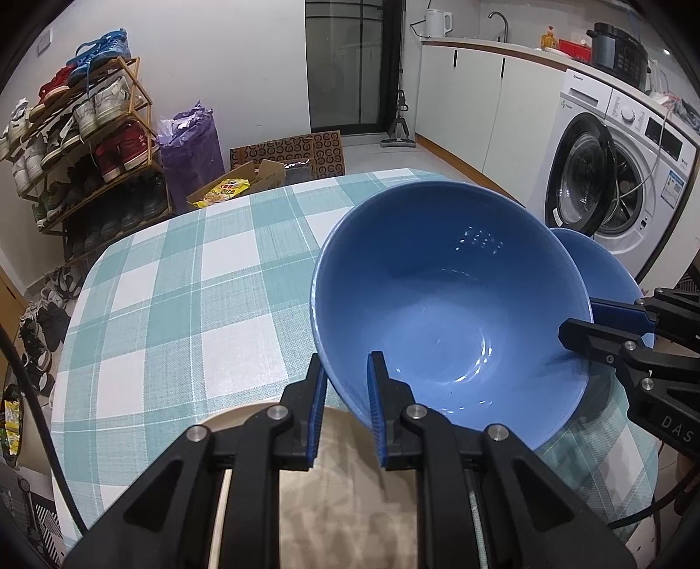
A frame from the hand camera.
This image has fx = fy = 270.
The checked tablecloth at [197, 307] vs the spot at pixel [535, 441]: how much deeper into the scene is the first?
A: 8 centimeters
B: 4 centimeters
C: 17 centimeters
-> C
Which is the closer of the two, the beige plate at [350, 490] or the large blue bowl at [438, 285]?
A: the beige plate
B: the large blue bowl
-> A
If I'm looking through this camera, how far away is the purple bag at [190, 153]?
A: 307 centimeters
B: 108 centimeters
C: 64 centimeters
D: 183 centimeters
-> C
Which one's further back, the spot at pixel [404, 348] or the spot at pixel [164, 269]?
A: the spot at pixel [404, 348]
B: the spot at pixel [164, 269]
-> B
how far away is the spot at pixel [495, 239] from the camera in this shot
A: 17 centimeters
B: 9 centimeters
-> A
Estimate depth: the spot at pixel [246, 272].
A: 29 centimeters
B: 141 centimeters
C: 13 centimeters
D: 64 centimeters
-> A
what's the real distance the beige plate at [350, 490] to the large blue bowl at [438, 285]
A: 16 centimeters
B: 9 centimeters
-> A
